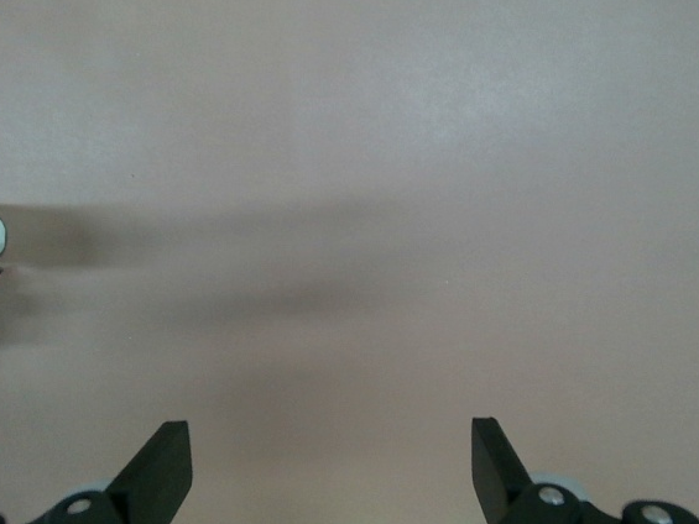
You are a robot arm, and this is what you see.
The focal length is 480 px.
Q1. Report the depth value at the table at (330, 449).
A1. 64.8 centimeters

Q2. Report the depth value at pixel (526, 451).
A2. 62.4 centimeters

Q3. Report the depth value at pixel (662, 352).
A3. 57.4 centimeters

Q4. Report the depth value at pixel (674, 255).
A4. 54.2 centimeters

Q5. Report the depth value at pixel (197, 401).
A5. 64.6 centimeters

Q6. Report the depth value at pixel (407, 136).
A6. 53.5 centimeters

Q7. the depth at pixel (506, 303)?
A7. 57.5 centimeters

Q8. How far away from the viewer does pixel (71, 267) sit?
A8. 61.1 centimeters

